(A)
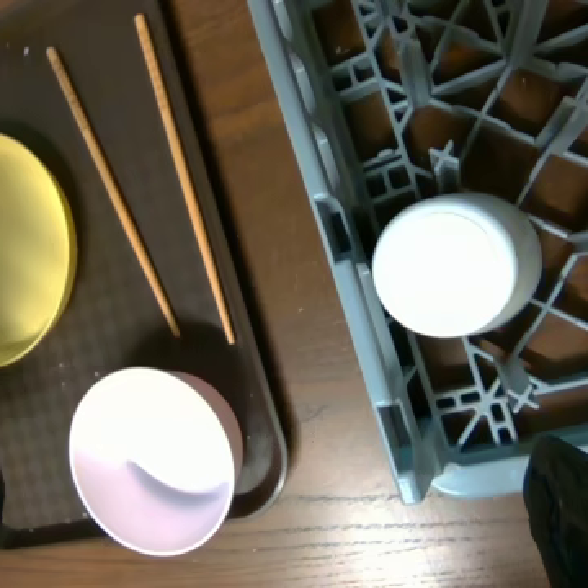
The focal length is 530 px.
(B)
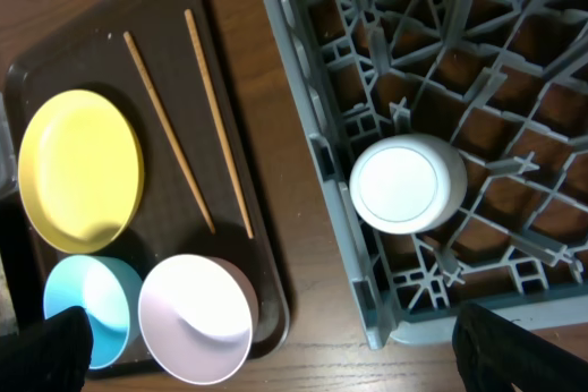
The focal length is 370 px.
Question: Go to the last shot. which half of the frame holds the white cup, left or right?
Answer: right

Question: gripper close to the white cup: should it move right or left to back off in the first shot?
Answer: left

